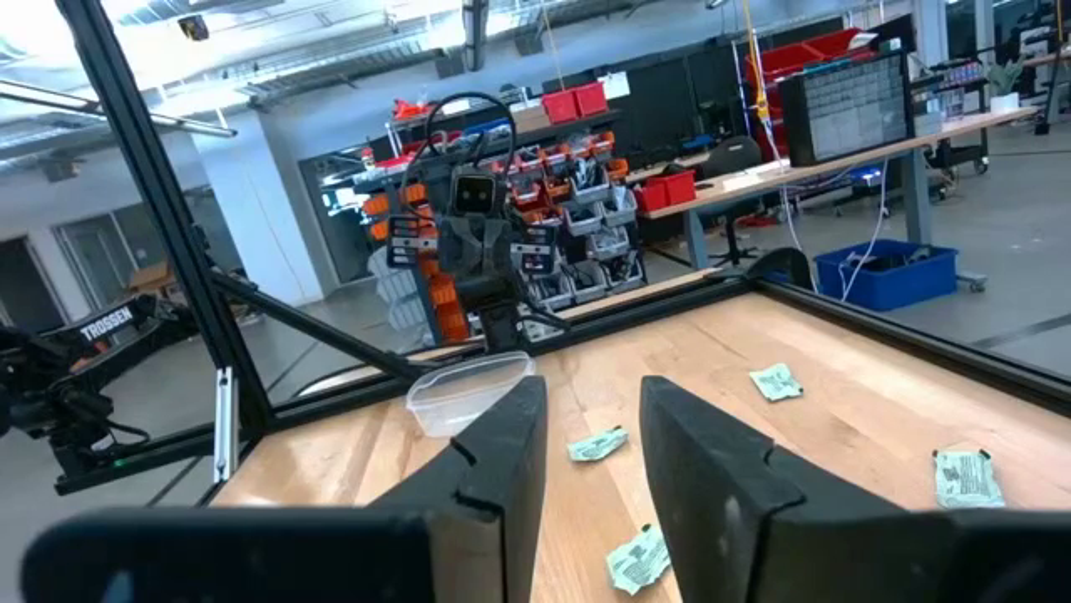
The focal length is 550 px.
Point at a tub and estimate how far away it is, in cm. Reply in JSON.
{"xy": [472, 389], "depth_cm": 64.3}
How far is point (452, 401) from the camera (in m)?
0.596
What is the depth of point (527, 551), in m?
0.078
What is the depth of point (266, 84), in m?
5.076
